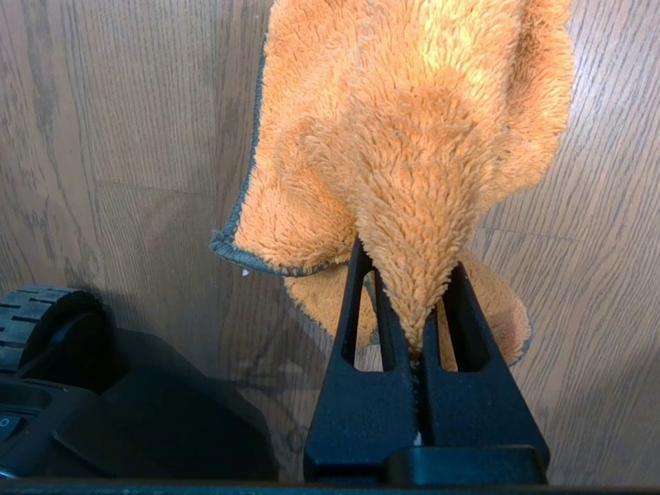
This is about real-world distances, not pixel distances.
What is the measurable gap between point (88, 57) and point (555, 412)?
0.630 m

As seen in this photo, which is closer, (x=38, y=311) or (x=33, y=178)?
(x=38, y=311)

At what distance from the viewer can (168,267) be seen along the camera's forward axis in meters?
0.505

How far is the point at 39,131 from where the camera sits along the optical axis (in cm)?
46.3

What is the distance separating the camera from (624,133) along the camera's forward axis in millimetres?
388

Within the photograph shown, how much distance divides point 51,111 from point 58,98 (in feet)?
0.052

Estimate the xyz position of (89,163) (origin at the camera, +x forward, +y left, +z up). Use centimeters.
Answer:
(47.0, 24.6, 8.6)

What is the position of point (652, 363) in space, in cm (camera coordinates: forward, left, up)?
(46.6, -36.4, -13.1)

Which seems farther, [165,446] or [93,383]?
[93,383]

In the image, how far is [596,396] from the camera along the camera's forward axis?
0.492 meters

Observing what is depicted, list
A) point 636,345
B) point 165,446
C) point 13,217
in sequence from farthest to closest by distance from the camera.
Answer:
point 13,217 → point 636,345 → point 165,446

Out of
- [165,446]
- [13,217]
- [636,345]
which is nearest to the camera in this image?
[165,446]

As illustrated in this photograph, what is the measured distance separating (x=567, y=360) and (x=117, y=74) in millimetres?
559

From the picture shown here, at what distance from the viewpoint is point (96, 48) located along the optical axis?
1.398 ft

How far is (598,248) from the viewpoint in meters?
0.431

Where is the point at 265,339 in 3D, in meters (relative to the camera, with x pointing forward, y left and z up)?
(0.526, 0.075, -0.108)

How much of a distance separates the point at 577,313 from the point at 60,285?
585 millimetres

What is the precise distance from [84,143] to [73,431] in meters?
0.282

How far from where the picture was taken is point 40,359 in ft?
1.382

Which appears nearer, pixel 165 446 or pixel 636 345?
pixel 165 446

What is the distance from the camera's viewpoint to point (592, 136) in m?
0.396

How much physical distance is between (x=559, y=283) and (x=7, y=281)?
0.623 meters

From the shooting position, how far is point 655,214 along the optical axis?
1.339 ft
